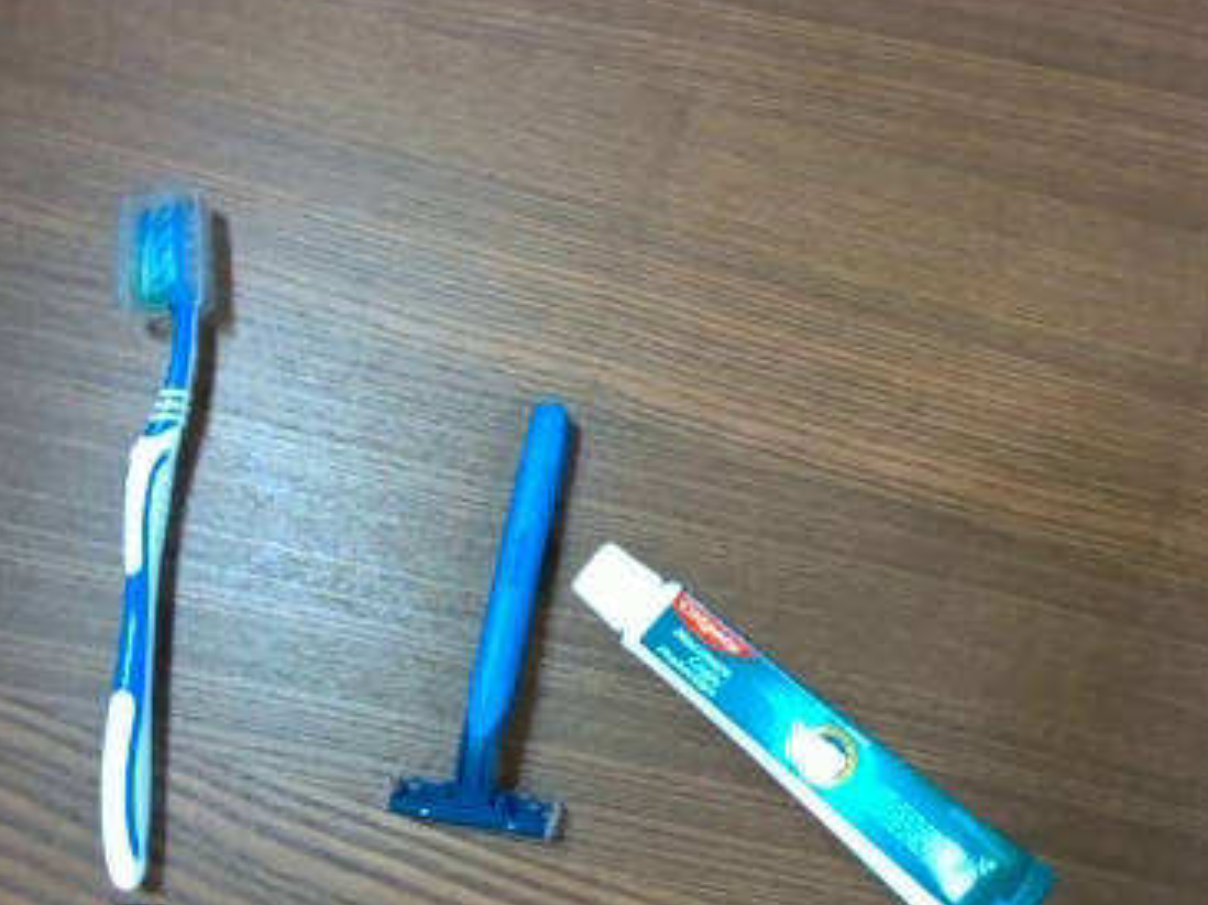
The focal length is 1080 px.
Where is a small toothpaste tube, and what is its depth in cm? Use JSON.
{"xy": [958, 873], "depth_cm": 26.9}
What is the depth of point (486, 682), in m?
0.266
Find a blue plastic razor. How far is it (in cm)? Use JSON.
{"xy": [470, 797], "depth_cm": 26.6}
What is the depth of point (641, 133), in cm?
31.3
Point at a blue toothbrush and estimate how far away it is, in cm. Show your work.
Position in the image: (166, 292)
Edge pixels: (149, 847), (167, 190)
Apparent span = sqrt((167 - 149)**2 + (847 - 190)**2) = 657 px
Physical span ~ 17.7 cm
Depth = focal length * physical span / apparent span = 1080 * 17.7 / 657 = 29.1 cm
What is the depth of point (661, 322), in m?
0.302
